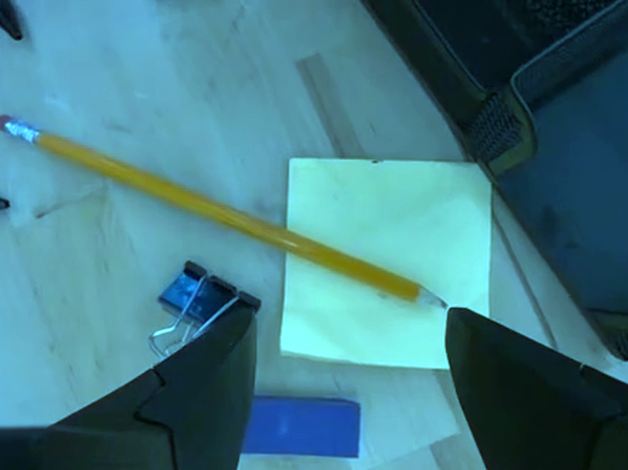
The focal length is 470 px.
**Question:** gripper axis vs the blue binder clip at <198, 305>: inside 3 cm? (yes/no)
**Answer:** no

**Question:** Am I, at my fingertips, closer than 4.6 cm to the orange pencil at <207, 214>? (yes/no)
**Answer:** no

